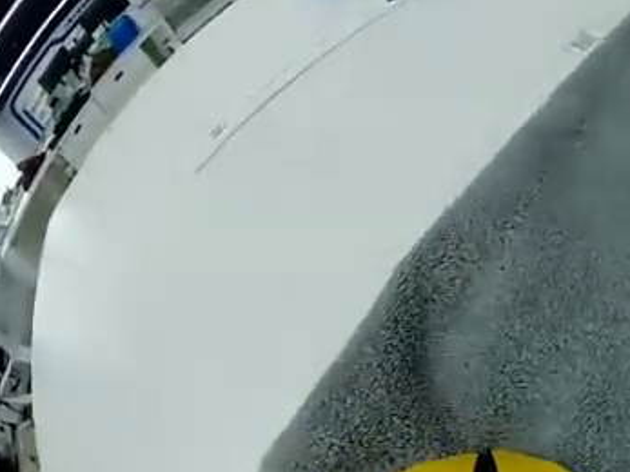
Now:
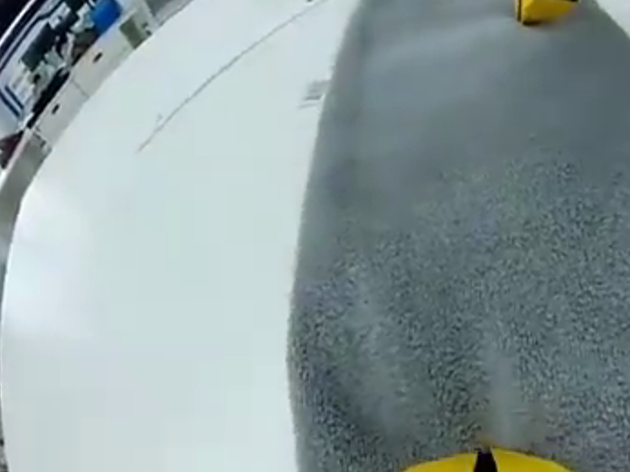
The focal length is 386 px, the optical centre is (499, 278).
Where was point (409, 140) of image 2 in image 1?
out of view
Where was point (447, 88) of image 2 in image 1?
out of view
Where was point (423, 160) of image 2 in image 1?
out of view
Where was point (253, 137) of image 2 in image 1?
[378, 152]
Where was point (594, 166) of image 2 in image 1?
out of view
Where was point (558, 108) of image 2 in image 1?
out of view
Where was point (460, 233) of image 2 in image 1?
out of view
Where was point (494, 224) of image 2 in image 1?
out of view
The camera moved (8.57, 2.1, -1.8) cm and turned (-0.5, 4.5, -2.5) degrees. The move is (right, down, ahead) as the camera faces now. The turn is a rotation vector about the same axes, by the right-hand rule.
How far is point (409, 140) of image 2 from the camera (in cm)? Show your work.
Same point in image 1: out of view, so can't triangulate
Depth ≈ 16.8 cm
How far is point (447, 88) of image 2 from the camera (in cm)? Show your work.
Same point in image 1: out of view, so can't triangulate
Depth ≈ 18.0 cm
